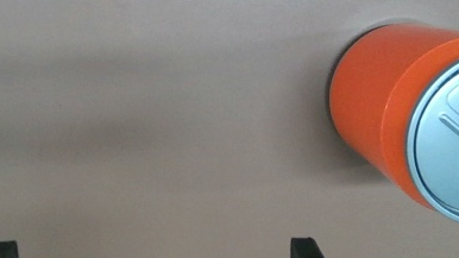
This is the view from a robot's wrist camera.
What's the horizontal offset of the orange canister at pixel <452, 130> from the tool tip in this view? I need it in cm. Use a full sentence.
The lateral offset of the orange canister at pixel <452, 130> from the gripper fingertips is 24.9 centimeters right.
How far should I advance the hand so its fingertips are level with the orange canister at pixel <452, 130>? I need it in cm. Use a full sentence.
The remaining forward travel before the fingers are even with the orange canister at pixel <452, 130> is 23.8 centimeters.
